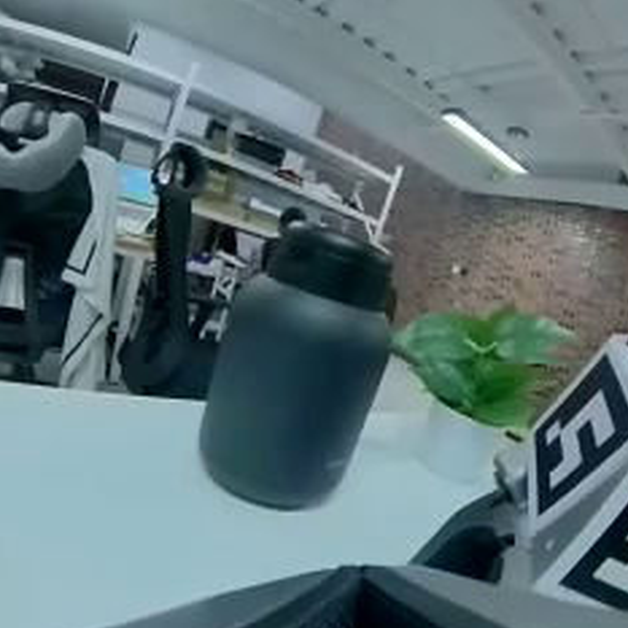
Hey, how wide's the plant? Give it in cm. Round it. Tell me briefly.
In reality, the plant is 12 cm wide.
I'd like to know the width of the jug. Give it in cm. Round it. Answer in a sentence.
From the image, the width of the jug is estimated at 12 cm.
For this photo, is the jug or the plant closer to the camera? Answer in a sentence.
Of the two, the jug and the plant, the one nearest the camera is the jug.
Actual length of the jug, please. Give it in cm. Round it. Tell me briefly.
In real life, the jug is about 22 cm long.
